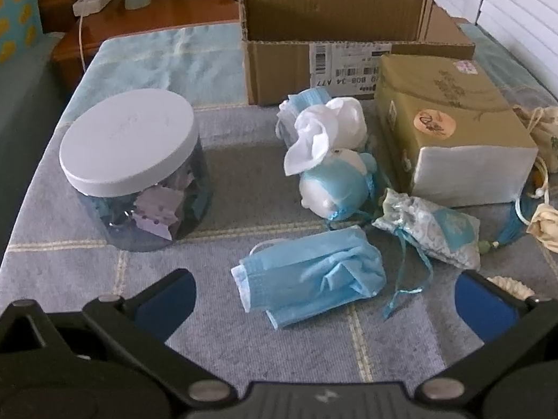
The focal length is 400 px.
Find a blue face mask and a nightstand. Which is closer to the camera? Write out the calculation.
Blue face mask: pixel (315, 282), depth ≈ 21.6 cm
Nightstand: pixel (159, 7), depth ≈ 72.2 cm
Compare the depths: 21.6 < 72.2
Closer to the camera: blue face mask
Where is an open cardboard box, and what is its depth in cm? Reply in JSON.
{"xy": [347, 45], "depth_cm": 33.7}
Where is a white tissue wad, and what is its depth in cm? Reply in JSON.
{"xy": [324, 129], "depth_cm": 24.7}
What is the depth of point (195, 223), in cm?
26.9
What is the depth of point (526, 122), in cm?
32.4
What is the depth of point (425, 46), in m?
0.347
